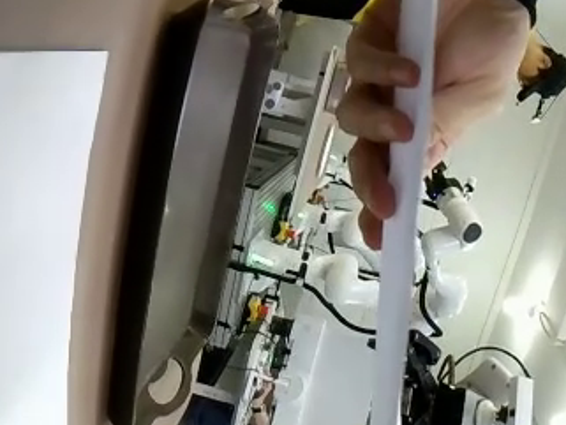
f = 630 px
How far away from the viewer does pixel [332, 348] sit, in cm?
268.9 centimeters
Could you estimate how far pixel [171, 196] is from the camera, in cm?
58.6 centimeters
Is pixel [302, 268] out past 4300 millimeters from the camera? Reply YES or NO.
NO
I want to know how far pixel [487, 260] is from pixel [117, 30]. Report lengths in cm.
478.3 centimeters
